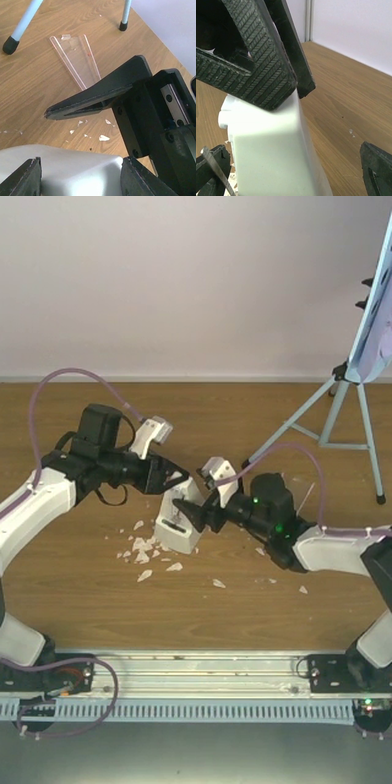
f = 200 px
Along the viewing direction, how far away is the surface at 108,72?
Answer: I'd say 43.1cm.
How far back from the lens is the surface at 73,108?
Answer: The depth is 13.4cm.
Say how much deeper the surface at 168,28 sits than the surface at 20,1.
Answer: That's about 27.5cm.
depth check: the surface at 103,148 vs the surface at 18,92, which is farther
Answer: The surface at 103,148.
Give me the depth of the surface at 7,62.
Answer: 30.2cm from the camera.
